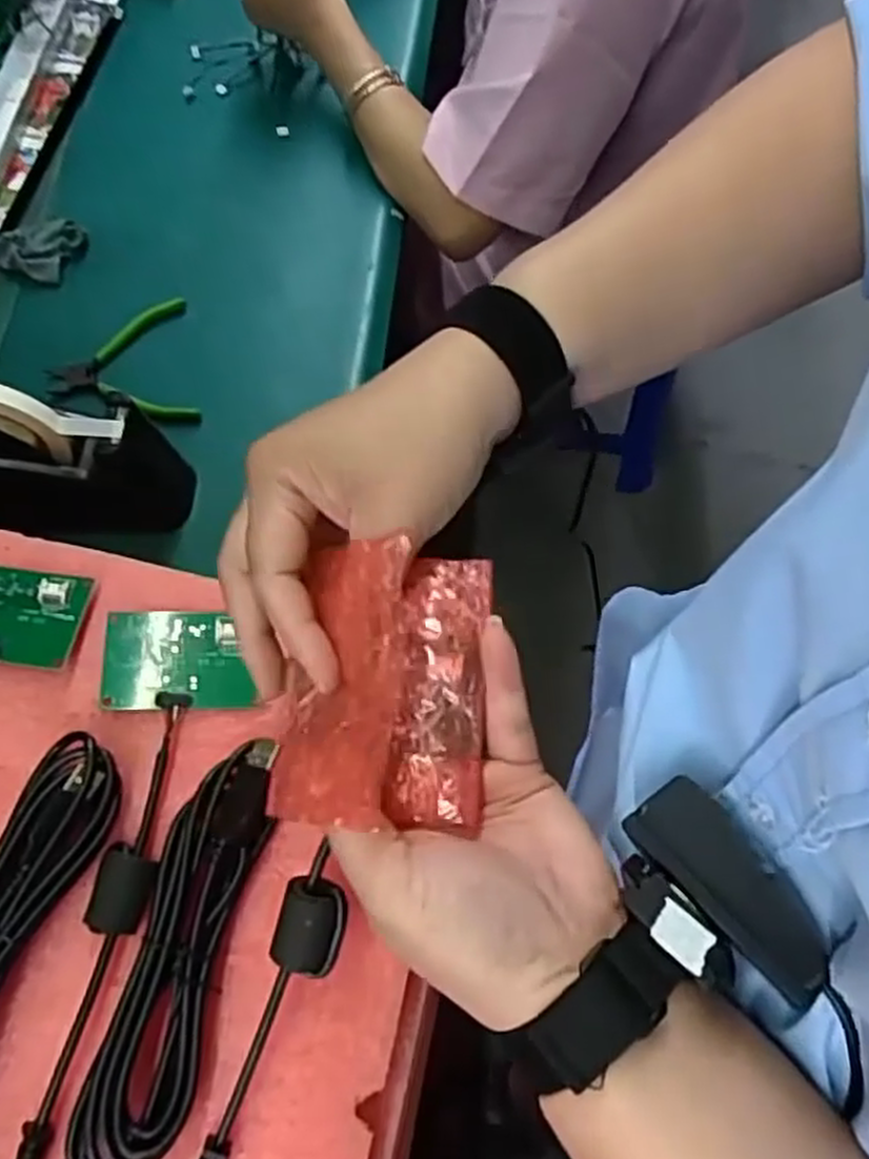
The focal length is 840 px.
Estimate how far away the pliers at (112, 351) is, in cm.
66.8
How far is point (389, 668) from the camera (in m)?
0.271
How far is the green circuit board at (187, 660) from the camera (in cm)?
38.0
